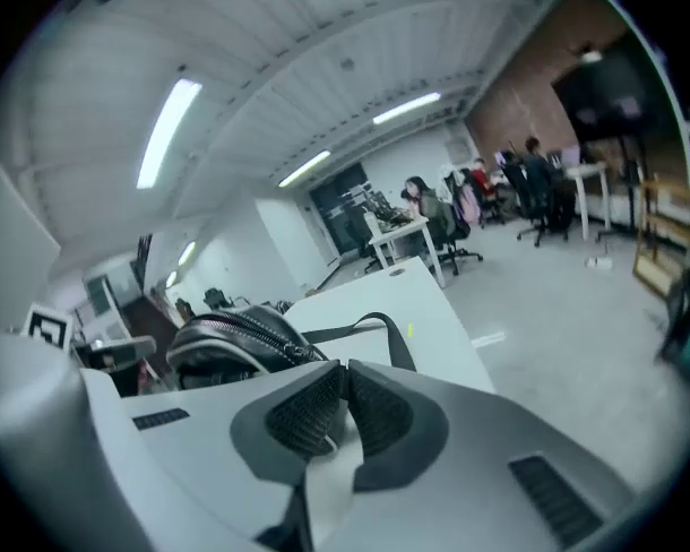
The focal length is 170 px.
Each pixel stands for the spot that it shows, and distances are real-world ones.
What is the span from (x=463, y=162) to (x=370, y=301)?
4.766 m

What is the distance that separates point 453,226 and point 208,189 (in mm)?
3807

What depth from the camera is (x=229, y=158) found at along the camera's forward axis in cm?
201.4

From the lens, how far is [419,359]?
0.205 m

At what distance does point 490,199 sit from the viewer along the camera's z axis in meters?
2.235

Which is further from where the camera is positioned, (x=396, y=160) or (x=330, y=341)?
(x=396, y=160)

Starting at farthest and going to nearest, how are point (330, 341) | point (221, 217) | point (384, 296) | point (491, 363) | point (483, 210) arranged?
point (221, 217) → point (483, 210) → point (491, 363) → point (384, 296) → point (330, 341)

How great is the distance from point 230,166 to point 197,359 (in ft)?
10.999

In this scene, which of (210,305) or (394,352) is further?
(210,305)

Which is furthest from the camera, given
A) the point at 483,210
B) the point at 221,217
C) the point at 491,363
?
the point at 221,217

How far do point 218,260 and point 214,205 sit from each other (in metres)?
1.386

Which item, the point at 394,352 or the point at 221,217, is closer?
the point at 394,352

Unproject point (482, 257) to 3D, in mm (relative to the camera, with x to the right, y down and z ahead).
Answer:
(1609, -223, 1664)

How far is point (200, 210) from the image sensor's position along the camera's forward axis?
2779mm

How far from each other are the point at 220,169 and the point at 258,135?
84.7cm

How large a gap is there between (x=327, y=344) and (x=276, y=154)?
350.8cm

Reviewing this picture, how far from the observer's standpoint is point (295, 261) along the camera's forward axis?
3.445m

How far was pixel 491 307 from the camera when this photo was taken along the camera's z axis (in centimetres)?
107.0

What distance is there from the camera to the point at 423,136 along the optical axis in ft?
10.422

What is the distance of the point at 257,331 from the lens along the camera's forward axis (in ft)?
0.401

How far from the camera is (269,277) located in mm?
3399

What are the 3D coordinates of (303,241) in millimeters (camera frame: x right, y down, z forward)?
(-971, -814, 3879)

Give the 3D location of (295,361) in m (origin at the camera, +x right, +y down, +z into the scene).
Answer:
(-0.041, 0.072, 0.130)
